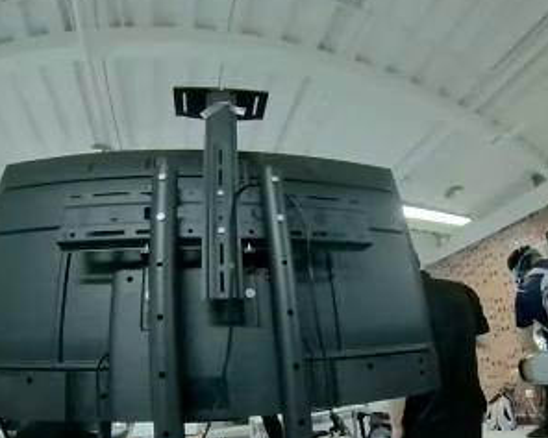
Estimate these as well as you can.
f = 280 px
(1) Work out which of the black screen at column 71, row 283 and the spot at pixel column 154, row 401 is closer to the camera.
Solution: The spot at pixel column 154, row 401.
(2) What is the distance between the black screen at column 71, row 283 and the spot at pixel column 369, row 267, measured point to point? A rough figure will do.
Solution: 69 cm.
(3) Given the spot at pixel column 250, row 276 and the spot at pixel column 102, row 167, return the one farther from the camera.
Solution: The spot at pixel column 102, row 167.
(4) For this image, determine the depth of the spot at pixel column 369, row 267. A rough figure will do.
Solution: 68 cm.
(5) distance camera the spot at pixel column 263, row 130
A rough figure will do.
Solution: 236 cm.
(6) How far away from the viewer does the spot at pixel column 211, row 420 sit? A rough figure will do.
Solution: 38 cm.
